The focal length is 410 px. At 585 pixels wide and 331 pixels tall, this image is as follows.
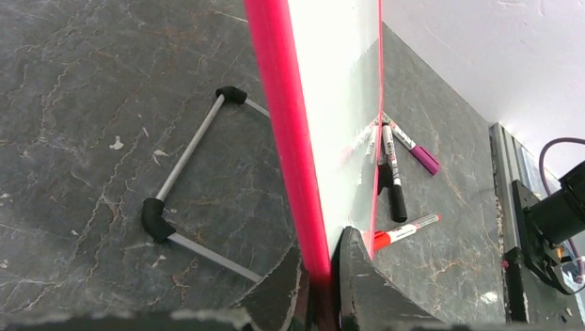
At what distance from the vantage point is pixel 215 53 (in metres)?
0.367

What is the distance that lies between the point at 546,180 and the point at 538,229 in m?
0.257

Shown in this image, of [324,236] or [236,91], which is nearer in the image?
[324,236]

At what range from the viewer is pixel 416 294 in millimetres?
321

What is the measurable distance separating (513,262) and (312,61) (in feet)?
1.576

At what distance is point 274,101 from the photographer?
7.4 cm

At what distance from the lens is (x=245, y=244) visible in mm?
259

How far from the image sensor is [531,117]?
0.764 m

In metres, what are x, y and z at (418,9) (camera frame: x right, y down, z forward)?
(0.232, -0.284, 0.737)

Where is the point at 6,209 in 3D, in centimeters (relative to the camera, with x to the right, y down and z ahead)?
(-12.9, 2.0, 19.6)

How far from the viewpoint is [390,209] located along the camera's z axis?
14.76 inches

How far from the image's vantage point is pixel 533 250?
482 millimetres

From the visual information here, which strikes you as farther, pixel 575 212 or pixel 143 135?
pixel 575 212

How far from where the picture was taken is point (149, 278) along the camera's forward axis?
0.692 feet

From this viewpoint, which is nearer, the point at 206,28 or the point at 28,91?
the point at 28,91

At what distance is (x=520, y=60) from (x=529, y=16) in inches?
3.06

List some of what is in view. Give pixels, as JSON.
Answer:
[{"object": "whiteboard", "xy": [331, 54]}]

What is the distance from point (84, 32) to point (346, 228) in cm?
25.0
